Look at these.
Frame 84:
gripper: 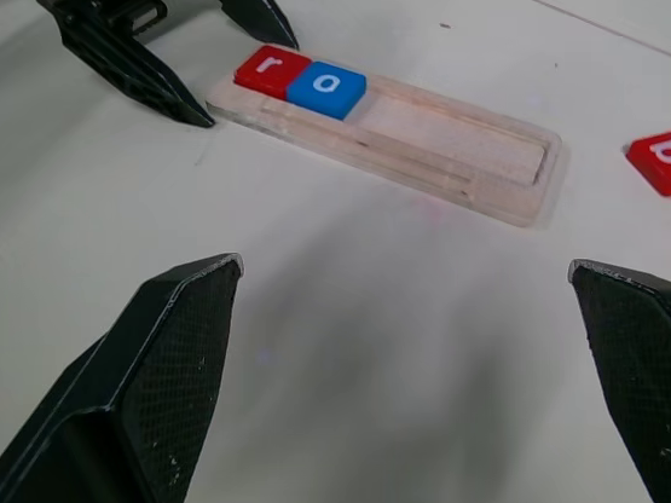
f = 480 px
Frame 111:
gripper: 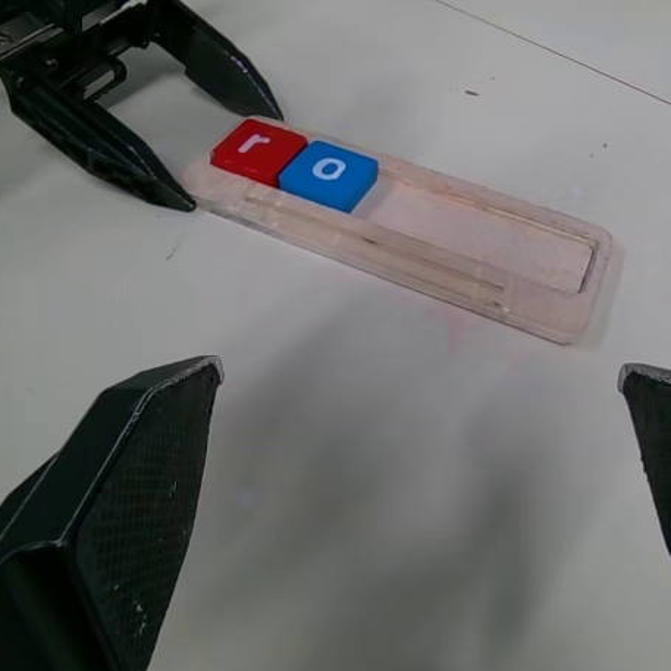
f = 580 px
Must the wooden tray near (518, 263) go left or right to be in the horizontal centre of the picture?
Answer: left
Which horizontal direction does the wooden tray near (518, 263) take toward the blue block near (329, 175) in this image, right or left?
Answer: left
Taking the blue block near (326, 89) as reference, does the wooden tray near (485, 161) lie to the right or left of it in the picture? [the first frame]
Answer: right
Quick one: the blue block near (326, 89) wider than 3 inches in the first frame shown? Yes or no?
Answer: no
